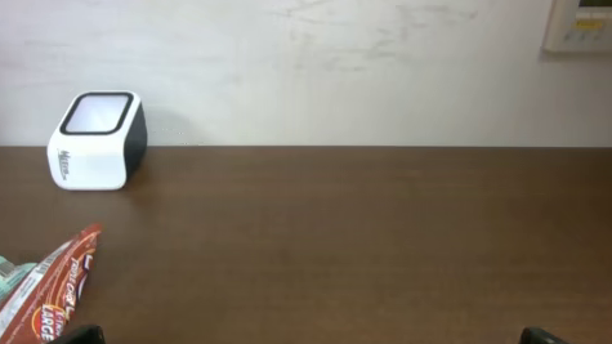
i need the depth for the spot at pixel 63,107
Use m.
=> Approximately 0.611 m.
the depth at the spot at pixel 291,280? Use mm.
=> About 363 mm from the camera.
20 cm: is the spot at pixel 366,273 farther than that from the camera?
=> Yes
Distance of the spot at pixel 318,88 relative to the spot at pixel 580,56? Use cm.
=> My estimate is 36.3 cm.
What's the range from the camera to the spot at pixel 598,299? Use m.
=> Close to 0.341 m.
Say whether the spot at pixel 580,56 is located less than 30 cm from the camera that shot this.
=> No
